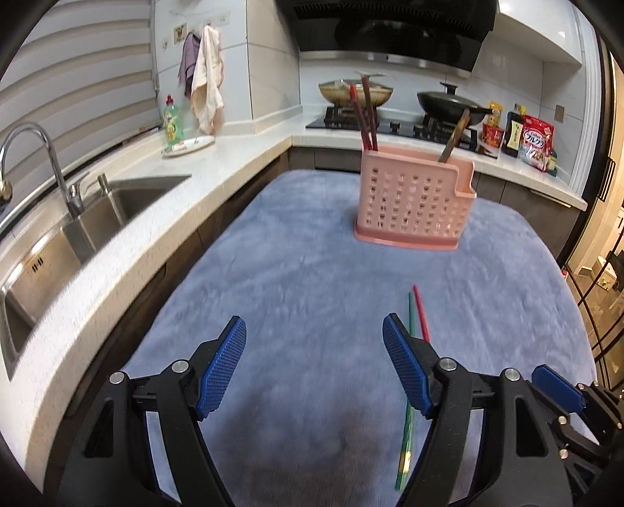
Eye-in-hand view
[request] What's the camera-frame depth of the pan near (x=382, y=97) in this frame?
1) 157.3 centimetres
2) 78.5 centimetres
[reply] 2
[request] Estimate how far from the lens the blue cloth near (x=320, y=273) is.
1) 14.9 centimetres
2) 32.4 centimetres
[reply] 2
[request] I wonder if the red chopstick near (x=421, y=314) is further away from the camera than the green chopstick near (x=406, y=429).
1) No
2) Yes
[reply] 2
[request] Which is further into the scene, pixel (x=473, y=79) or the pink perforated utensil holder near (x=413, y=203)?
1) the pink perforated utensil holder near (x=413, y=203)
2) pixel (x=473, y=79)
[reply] 2
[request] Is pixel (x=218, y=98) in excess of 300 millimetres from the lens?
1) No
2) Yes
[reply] 2
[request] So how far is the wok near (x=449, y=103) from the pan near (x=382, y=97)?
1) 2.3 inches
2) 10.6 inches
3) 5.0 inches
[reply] 2
